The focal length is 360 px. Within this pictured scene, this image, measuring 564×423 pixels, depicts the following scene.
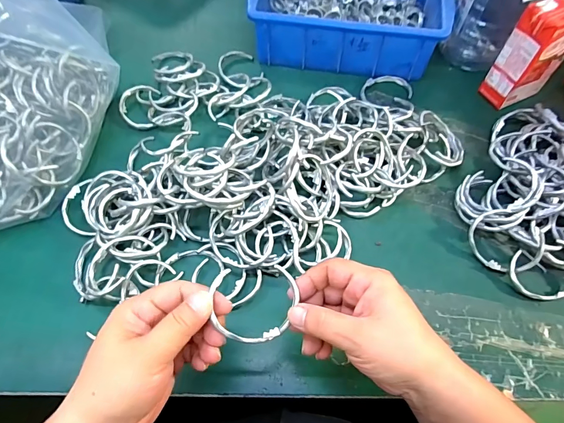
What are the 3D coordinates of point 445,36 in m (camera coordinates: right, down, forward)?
(0.187, -0.197, 0.439)

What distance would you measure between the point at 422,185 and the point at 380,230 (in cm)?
8.1

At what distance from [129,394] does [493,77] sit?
1.682 ft

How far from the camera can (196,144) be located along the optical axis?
45.2cm

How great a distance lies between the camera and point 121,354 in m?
0.208

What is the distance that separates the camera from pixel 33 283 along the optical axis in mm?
351

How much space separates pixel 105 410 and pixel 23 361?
0.594 feet

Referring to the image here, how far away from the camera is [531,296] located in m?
0.343

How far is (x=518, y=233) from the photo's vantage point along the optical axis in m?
0.358

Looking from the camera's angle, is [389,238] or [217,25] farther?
[217,25]

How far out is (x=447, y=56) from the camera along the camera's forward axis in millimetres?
514

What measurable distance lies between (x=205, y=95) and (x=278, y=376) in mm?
343

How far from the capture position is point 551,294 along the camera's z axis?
1.131ft

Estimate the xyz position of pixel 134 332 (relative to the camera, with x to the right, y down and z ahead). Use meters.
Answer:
(-0.095, 0.078, 0.219)

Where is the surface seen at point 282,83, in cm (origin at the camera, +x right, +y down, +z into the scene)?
(0.0, -16.6, 49.3)

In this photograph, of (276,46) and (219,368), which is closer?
(219,368)

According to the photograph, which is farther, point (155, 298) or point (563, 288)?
point (563, 288)

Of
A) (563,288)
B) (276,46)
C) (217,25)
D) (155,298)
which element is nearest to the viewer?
(155,298)

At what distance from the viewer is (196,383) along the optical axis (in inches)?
11.92

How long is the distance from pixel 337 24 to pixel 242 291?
338 millimetres

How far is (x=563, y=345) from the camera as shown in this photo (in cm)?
32.4

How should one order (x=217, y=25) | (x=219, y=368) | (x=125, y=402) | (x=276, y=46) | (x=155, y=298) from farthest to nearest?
(x=217, y=25) → (x=276, y=46) → (x=219, y=368) → (x=155, y=298) → (x=125, y=402)

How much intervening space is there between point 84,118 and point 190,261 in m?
0.207
